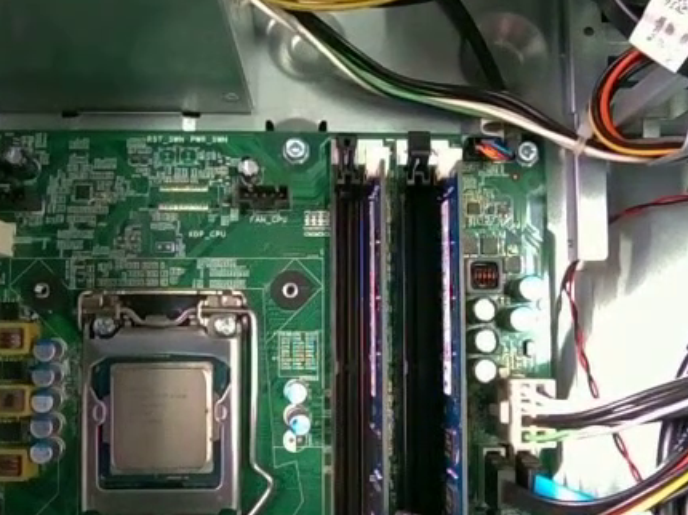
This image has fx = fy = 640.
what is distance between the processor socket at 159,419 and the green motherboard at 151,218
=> They're about 6 cm apart.
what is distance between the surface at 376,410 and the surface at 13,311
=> They're about 11 cm apart.
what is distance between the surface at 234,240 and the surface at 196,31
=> They're about 6 cm apart.
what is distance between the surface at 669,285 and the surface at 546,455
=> They're about 7 cm apart.
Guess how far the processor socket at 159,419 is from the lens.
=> Depth: 18 cm.
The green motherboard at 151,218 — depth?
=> Around 20 cm.
